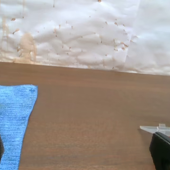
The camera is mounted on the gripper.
Estimate the camera's range to pixel (113,133).
Options: 1.565 metres | 0.344 metres | 0.734 metres
0.344 metres
Estimate the camera's range to pixel (80,143).
Options: 0.656 metres | 0.141 metres | 0.304 metres
0.304 metres
Estimate the camera's range to pixel (149,96).
Options: 5.285 metres | 2.429 metres | 1.116 metres | 0.513 metres
0.513 metres
Estimate the camera's range to pixel (66,159).
Options: 0.413 metres | 0.268 metres | 0.174 metres
0.268 metres
Estimate the camera's range to pixel (123,7).
Options: 0.551 metres | 0.241 metres | 0.364 metres
0.551 metres
Estimate the camera's range to pixel (76,57).
Options: 1.735 metres | 0.610 metres | 1.029 metres | 0.361 metres
0.610 metres
From this vantage point, how far off is pixel (86,23)?
Options: 0.557 metres | 0.258 metres
0.557 metres
how far is it pixel (149,96) to pixel (86,23)
Options: 0.638 metres | 0.091 metres | 0.174 metres | 0.333 metres
0.333 metres
